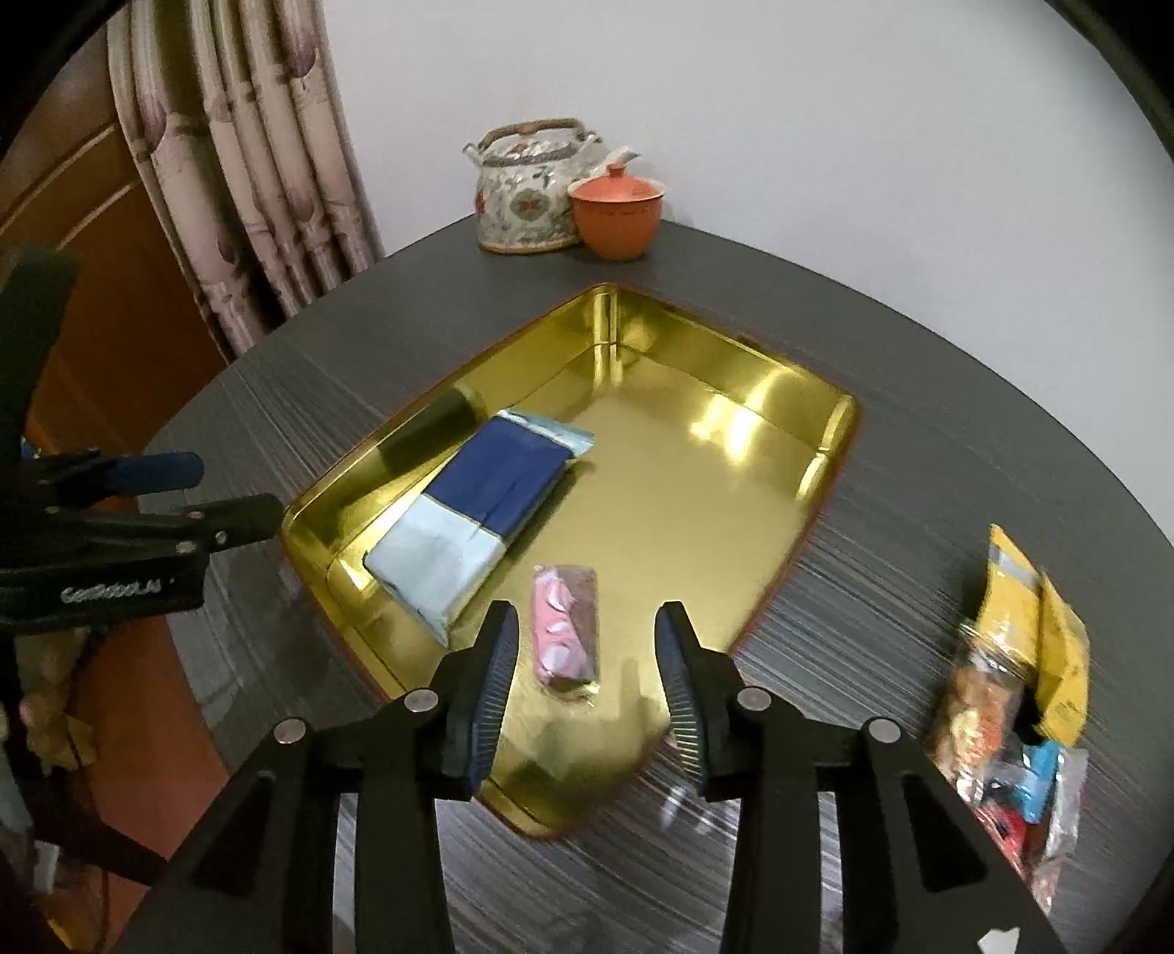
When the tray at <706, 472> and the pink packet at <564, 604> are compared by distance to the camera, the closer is the pink packet.
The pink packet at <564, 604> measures 0.9 inches across.
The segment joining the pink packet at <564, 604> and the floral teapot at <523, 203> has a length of 14.3 inches.
